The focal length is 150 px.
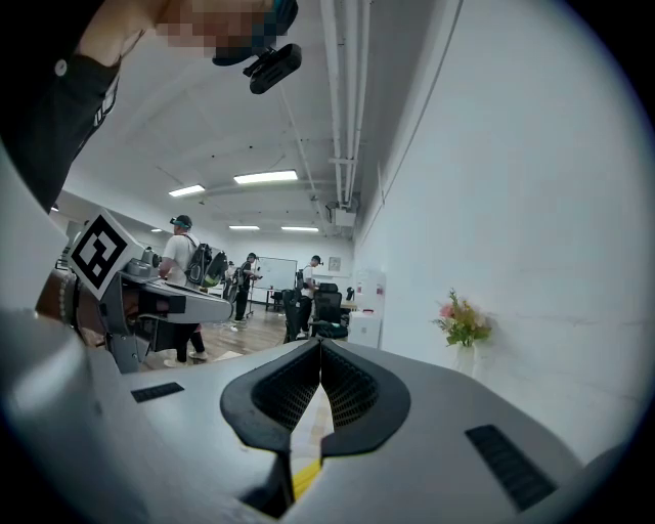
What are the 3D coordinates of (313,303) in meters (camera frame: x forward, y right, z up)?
(2.707, -0.206, -0.748)

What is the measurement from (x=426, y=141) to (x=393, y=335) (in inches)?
50.69

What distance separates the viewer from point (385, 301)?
136.6 centimetres

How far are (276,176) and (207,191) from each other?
2.673 m

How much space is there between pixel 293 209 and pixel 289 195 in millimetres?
573

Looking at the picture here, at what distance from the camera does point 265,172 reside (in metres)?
2.132

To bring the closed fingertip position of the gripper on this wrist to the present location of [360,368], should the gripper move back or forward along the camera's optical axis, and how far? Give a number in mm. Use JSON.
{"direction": "back", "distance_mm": 39}

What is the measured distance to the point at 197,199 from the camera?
11.747 ft

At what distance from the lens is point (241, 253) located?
14.362ft

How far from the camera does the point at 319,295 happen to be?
8.716ft

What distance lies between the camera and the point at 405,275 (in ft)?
3.146

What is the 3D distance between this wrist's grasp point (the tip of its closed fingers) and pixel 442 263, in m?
0.683

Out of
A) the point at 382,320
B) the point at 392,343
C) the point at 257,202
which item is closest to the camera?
the point at 392,343

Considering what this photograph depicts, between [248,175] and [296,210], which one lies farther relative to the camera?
[296,210]

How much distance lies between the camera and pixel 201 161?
234.1cm

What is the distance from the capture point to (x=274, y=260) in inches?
159.13

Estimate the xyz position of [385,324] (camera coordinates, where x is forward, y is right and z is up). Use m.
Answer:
(1.290, 0.548, -0.574)

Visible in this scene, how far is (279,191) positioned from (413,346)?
372.3 centimetres

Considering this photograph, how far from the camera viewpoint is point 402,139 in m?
0.923

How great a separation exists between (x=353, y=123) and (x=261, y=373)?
1679 millimetres

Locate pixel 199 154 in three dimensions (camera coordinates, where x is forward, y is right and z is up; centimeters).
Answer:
(214.9, -250.8, 215.2)

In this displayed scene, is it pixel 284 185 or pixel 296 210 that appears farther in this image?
pixel 296 210

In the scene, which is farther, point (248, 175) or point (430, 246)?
point (248, 175)

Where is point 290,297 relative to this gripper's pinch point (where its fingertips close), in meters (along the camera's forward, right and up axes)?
(1.428, -0.352, -0.310)

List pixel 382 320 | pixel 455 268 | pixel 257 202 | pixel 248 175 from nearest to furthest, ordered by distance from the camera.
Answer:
pixel 455 268
pixel 382 320
pixel 248 175
pixel 257 202

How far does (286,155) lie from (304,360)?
3.058 meters

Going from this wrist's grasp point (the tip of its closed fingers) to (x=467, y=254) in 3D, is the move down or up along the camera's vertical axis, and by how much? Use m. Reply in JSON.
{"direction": "up", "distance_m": 0.079}
